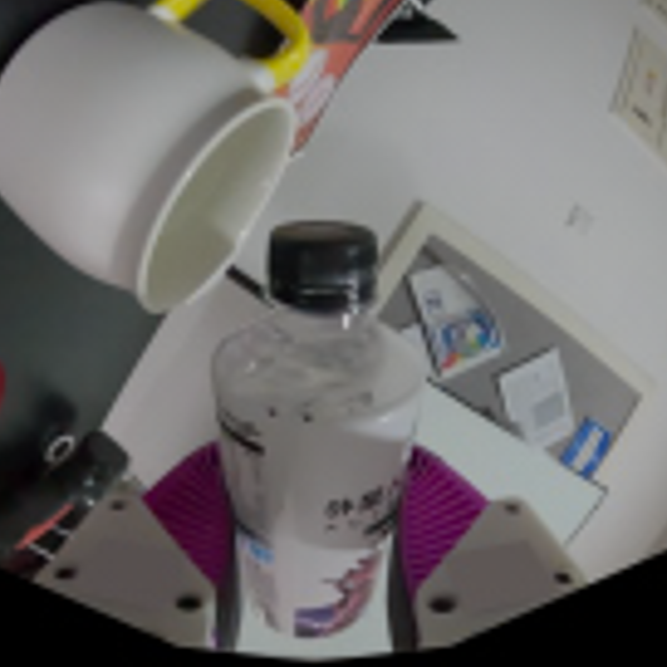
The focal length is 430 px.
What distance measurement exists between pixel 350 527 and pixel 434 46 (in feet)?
4.526

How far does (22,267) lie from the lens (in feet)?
0.544

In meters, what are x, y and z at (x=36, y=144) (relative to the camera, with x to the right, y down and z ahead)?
(-0.082, -0.049, 0.088)

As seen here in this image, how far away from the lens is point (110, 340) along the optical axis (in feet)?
1.073

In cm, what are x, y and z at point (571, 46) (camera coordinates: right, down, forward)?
(86.0, -95.7, 106.8)

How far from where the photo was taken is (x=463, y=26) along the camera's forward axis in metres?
1.073

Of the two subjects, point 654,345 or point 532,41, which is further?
point 654,345

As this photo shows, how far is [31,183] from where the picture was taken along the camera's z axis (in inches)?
3.68

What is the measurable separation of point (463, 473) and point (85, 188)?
847 millimetres

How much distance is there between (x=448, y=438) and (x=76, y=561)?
78.1 cm

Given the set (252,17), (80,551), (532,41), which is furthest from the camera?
(532,41)

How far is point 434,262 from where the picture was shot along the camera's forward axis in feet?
3.744

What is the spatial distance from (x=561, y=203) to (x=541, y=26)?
65.1 cm

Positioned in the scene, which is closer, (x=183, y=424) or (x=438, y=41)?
(x=438, y=41)

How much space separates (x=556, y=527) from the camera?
2.873ft

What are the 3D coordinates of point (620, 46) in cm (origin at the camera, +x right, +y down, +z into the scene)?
(112.7, -102.4, 105.8)

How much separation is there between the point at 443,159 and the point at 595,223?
545 mm

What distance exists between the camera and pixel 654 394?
118.9cm

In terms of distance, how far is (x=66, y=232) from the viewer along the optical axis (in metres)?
0.100

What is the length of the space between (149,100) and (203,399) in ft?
3.823

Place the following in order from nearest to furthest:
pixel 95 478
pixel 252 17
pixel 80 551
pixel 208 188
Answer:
pixel 80 551 → pixel 208 188 → pixel 252 17 → pixel 95 478

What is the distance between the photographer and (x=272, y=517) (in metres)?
0.112

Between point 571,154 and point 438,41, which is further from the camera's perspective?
point 571,154
